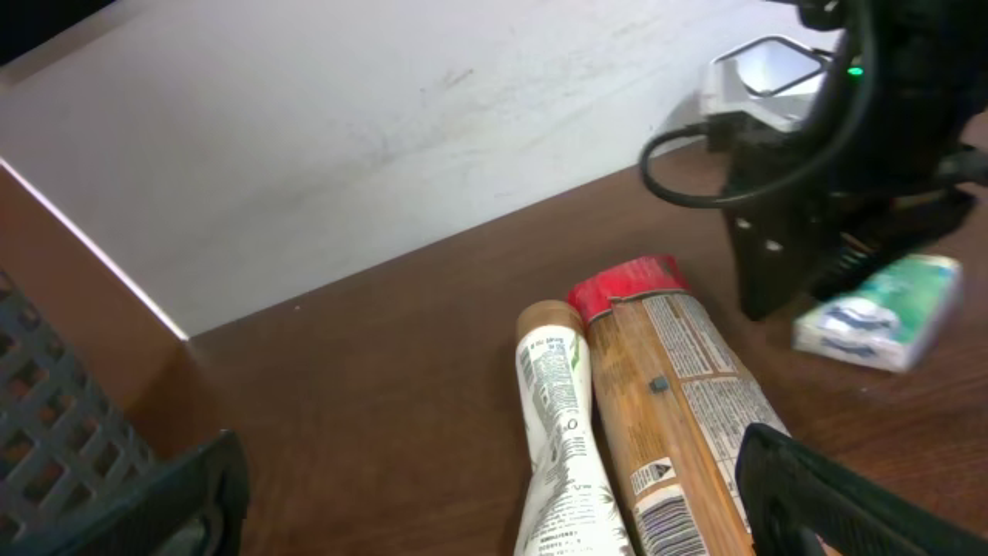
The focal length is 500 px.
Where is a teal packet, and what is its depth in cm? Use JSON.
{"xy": [880, 311], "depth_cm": 25.4}
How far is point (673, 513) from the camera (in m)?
0.209
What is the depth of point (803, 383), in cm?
27.2
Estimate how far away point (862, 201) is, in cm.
22.0
